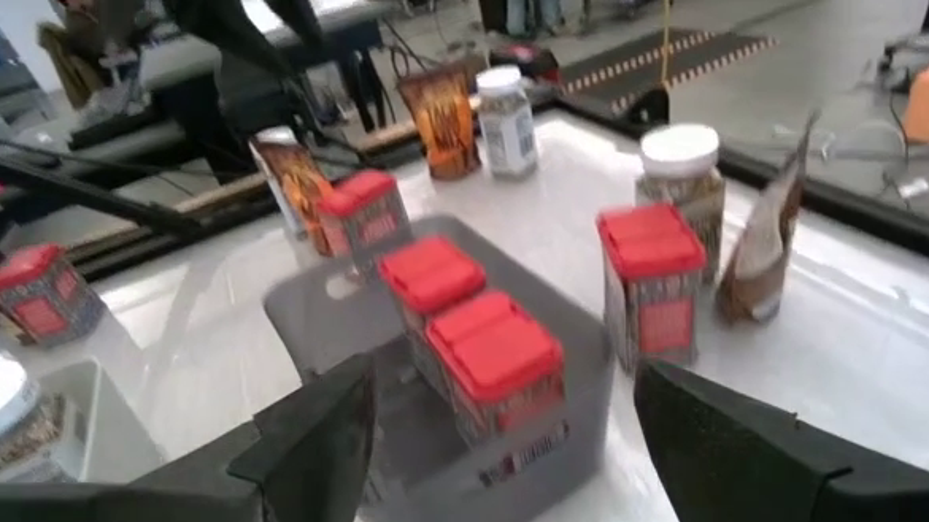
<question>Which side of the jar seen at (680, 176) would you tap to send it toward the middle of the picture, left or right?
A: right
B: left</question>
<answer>A</answer>
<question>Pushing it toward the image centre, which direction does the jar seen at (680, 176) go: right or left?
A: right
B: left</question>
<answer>B</answer>
